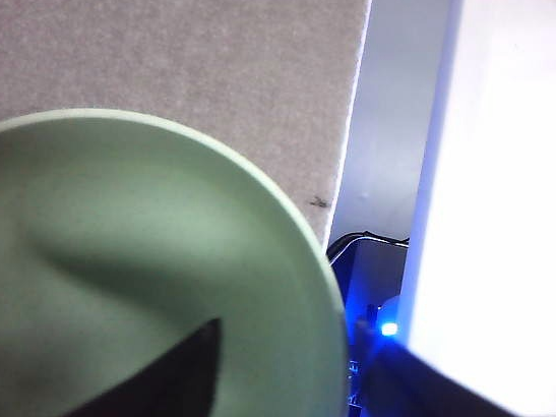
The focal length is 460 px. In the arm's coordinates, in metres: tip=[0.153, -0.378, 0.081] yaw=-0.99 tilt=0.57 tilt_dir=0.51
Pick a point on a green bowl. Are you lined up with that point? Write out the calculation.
Green bowl: pixel (109, 229)
Where the gripper would land: (284, 334)
Offset right in the image ~ -0.068 m
Offset up in the image ~ 0.041 m
Image right, in the arm's axes = (cos(yaw), sin(yaw)) = (cos(-0.99), sin(-0.99)) = (0.549, -0.836)
Image up, in the arm's axes = (-sin(yaw), cos(yaw)) = (0.836, 0.549)
Move = offset right * image right + offset up * image up = -0.068 * (0.549, -0.836) + 0.041 * (0.836, 0.549) = (-0.003, 0.079) m
Goal = tip + move = (0.153, -0.378) + (-0.003, 0.079) = (0.150, -0.299) m
Length of the move = sqrt((-0.003)**2 + 0.079**2) = 0.079 m
Lined up (within 0.02 m)? 0.079 >= 0.02, so no
